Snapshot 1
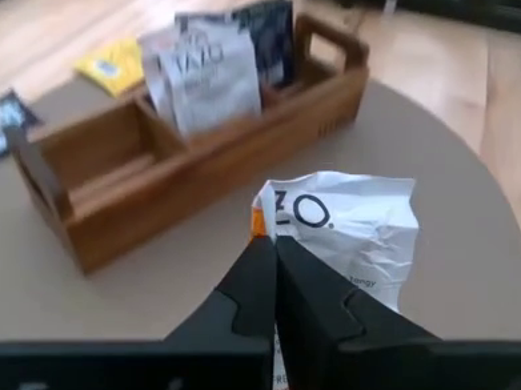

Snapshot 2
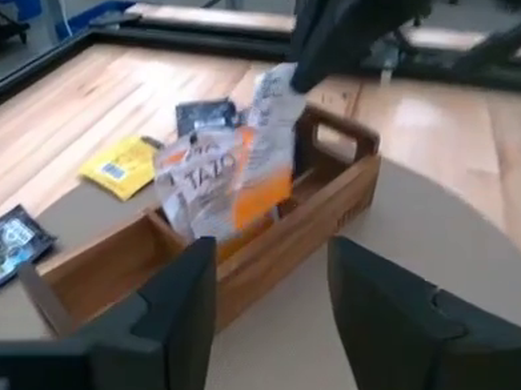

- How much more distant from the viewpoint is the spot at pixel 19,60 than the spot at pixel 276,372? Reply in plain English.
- The extra depth of the spot at pixel 19,60 over the spot at pixel 276,372 is 235.5 centimeters.
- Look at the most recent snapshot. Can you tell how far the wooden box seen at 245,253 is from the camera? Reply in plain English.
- The distance from the camera to the wooden box seen at 245,253 is 24.8 centimeters.
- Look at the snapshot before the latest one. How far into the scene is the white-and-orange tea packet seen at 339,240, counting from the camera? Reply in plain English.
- The white-and-orange tea packet seen at 339,240 sits 12.2 centimeters from the camera.
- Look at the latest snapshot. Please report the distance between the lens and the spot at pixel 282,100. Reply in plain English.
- The distance from the camera to the spot at pixel 282,100 is 22.9 centimeters.
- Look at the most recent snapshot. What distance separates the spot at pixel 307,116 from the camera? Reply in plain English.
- From where the picture was taken, the spot at pixel 307,116 is about 34.5 centimeters away.
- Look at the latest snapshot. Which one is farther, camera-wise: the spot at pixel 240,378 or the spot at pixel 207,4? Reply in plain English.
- Between the spot at pixel 240,378 and the spot at pixel 207,4, the more distant from the lens is the spot at pixel 207,4.
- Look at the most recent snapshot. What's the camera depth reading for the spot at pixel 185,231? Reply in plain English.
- The spot at pixel 185,231 lies at roughly 26.8 centimeters from the camera.
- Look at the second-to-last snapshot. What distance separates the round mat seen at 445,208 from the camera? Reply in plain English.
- Measured from the camera, the round mat seen at 445,208 is 30.1 centimeters away.
